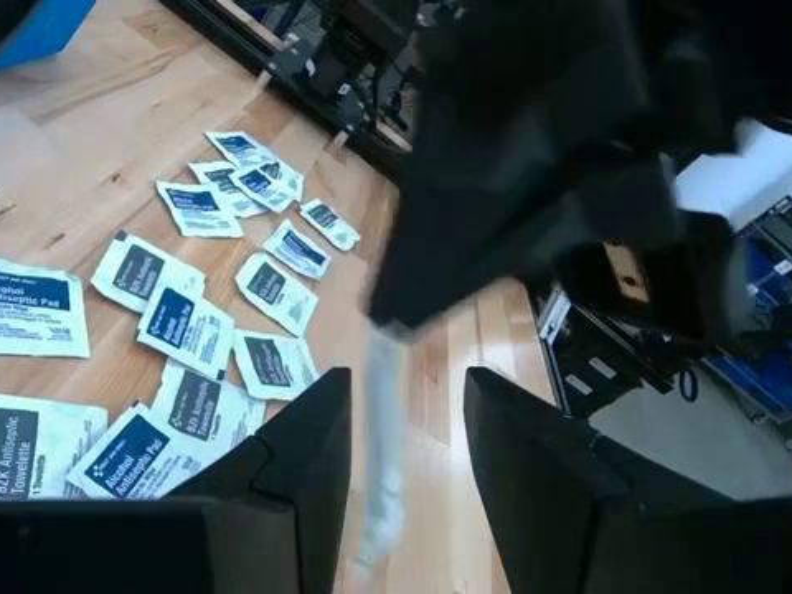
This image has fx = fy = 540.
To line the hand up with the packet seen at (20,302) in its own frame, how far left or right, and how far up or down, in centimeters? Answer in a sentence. The sideways and vertical offset from the gripper's axis to the packet seen at (20,302) is 16.4cm left and 2.6cm down.
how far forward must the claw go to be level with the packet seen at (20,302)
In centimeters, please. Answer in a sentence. Counting only the direction the gripper points, the packet seen at (20,302) is ahead of the jaw tips by 12.6cm.
